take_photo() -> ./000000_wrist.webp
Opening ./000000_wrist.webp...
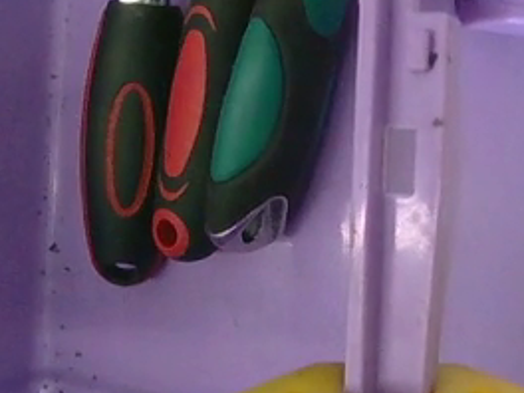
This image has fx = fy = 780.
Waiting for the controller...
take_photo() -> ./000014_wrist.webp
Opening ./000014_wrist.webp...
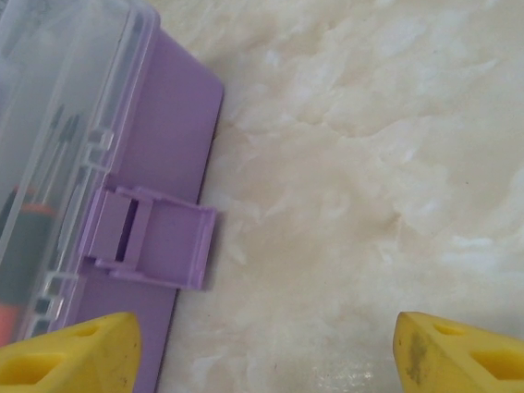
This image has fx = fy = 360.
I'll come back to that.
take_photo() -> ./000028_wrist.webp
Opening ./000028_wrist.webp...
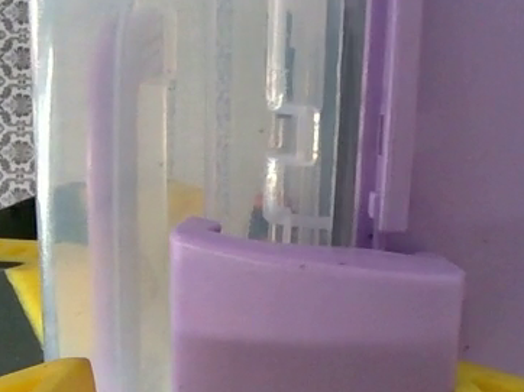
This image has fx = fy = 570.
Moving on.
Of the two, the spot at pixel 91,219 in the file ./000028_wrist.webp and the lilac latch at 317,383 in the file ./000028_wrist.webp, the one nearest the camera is the lilac latch at 317,383 in the file ./000028_wrist.webp.
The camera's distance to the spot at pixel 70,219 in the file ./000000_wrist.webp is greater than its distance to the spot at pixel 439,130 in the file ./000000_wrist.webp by 13.4 centimetres.
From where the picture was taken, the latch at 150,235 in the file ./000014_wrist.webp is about 18.6 centimetres away.
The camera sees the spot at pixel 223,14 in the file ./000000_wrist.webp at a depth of 15.7 centimetres.
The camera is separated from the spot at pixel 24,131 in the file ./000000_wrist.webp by 20.6 centimetres.
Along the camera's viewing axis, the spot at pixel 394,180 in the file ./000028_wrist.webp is 9.1 centimetres out.
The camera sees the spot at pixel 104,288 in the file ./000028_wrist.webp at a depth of 11.3 centimetres.
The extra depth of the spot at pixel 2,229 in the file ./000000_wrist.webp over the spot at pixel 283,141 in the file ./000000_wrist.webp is 5.2 centimetres.
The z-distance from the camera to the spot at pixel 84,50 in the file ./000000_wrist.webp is 20.6 centimetres.
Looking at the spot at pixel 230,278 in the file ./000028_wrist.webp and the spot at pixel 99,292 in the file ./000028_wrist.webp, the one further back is the spot at pixel 99,292 in the file ./000028_wrist.webp.
